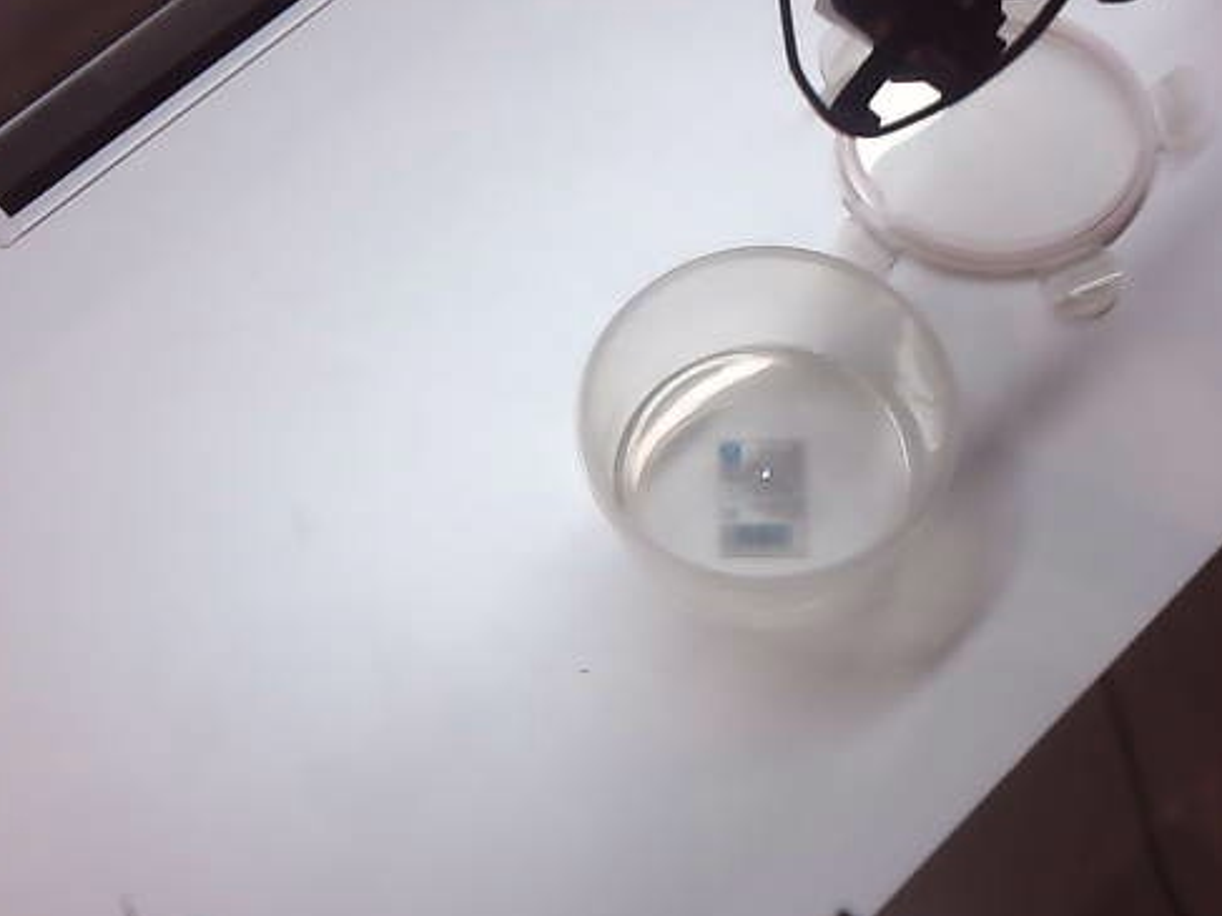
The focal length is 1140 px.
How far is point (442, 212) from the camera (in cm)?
59.9
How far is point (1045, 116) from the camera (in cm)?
58.5
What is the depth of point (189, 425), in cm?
56.7
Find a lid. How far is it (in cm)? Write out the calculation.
Pixel: (1027, 174)
Opposite edges: (882, 241), (1151, 96)
Span in the image = sqrt((1151 - 882)^2 + (241 - 96)^2) = 306 px
True span: about 15.9 cm
Depth = focal length * true span / span in the image = 1140 * 15.9 / 306 = 59.2 cm
